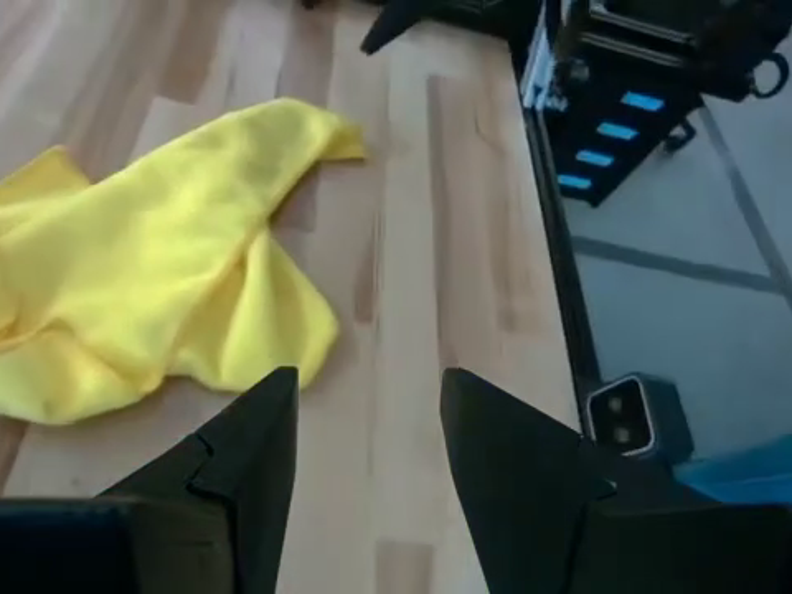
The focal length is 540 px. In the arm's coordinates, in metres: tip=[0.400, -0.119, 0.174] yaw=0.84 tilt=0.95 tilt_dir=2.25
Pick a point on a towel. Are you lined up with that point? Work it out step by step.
Towel: pixel (129, 282)
Going straight down, the gripper lands at: (270, 544)
Gap right in the picture ≈ -0.089 m
Gap up in the picture ≈ 0.128 m
Picture right, in the arm's axes = (cos(yaw), sin(yaw)) = (cos(0.84), sin(0.84)) = (0.667, 0.745)
Picture up, in the arm's axes = (-sin(yaw), cos(yaw)) = (-0.745, 0.667)
Move = gap right · picture right + gap up · picture up = -0.089 · (0.667, 0.745) + 0.128 · (-0.745, 0.667) = (-0.155, 0.019) m
Goal = tip + move = (0.400, -0.119) + (-0.155, 0.019) = (0.245, -0.100) m
Distance to move = √((-0.155)² + 0.019²) = 0.156 m
Lined up (within 0.02 m)? 0.156 ≥ 0.02, so no
